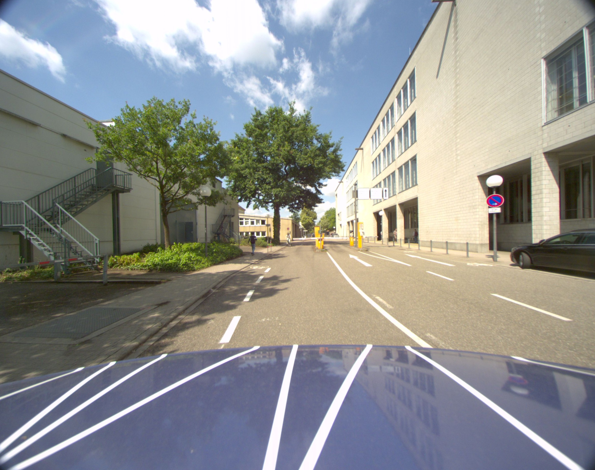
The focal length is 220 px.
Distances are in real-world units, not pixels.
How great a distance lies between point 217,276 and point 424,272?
8.24 meters

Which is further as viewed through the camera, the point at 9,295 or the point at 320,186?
the point at 320,186

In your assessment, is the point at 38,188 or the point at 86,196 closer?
the point at 38,188

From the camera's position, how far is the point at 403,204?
84.8ft

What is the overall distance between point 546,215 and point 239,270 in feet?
45.8

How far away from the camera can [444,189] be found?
55.6 feet

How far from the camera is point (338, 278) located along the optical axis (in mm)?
7991

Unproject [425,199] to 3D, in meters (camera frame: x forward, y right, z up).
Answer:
(19.86, 11.56, 3.21)

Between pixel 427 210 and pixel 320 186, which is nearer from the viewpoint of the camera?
pixel 427 210

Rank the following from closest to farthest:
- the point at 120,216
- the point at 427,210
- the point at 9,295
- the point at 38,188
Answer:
the point at 9,295, the point at 38,188, the point at 120,216, the point at 427,210

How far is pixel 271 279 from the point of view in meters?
8.02

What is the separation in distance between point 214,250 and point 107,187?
7253mm

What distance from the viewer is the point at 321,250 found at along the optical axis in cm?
1733

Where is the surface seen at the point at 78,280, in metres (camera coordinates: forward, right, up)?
(7.66, -7.71, -1.61)

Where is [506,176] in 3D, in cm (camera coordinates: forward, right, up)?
(1350, 1281, 355)

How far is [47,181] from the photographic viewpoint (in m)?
9.81

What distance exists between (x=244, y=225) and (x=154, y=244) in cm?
3223

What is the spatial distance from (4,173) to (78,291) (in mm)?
6588

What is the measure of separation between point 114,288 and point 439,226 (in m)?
20.5

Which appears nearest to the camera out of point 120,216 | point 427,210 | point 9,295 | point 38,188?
point 9,295

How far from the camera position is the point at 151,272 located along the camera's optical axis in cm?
859

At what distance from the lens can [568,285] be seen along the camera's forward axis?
6451 mm

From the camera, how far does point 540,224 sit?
9.93 meters
